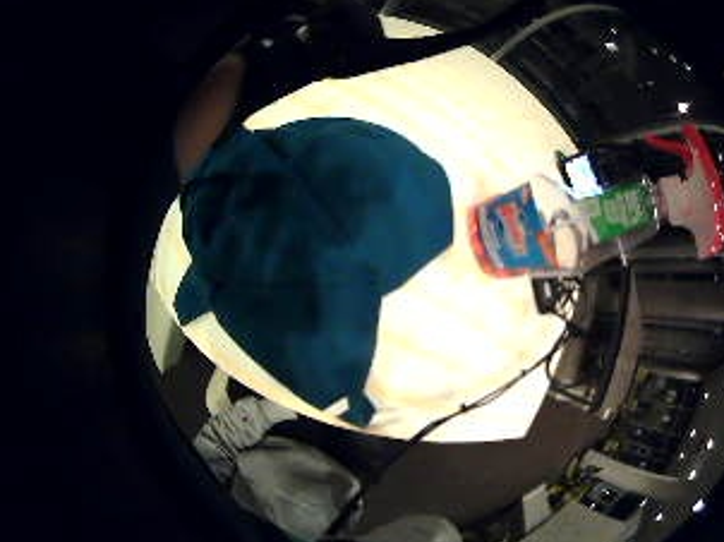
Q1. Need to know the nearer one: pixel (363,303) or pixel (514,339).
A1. pixel (363,303)

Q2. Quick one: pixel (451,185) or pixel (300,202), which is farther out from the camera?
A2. pixel (451,185)

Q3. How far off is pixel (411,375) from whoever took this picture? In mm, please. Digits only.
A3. 192

